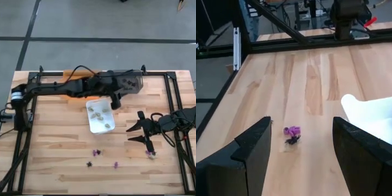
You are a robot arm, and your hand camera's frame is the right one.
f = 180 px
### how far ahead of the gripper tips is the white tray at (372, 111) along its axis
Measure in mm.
212 mm

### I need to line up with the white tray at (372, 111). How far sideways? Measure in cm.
Right by 14.8 cm

